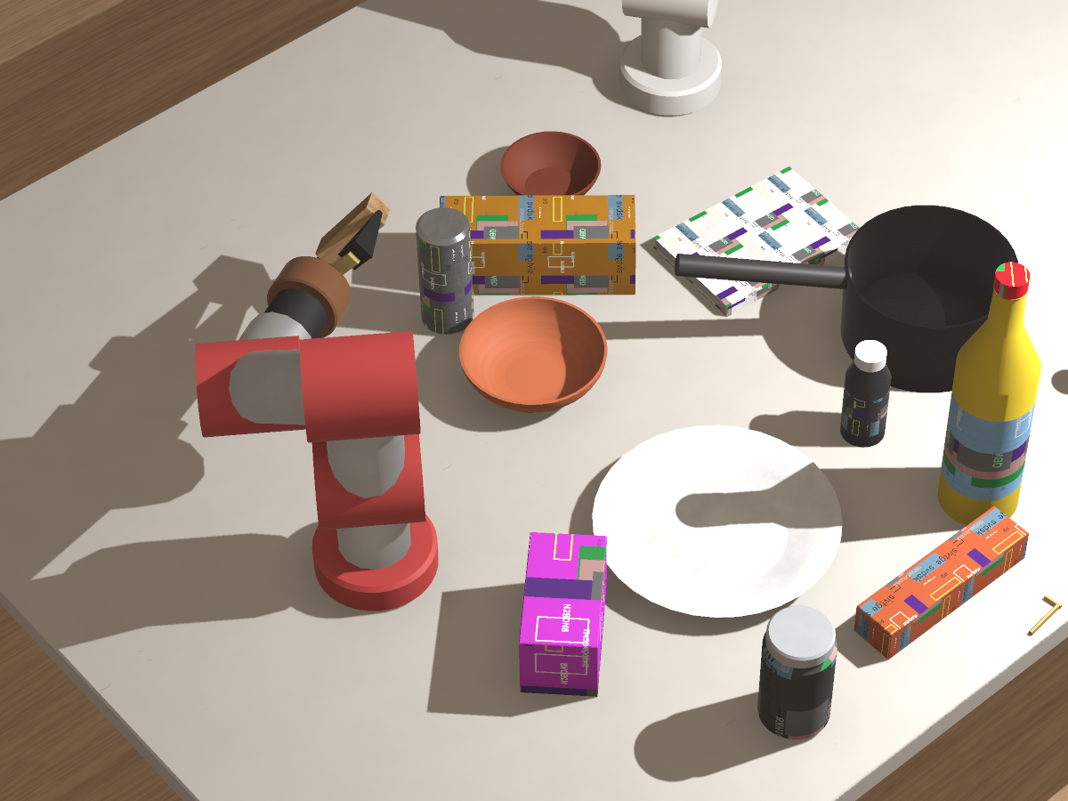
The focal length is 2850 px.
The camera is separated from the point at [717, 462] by 273 centimetres.
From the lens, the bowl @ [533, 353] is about 284 centimetres away.
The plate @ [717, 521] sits 269 centimetres from the camera.
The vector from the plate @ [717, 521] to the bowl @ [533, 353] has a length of 28 centimetres.
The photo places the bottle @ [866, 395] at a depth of 270 centimetres.
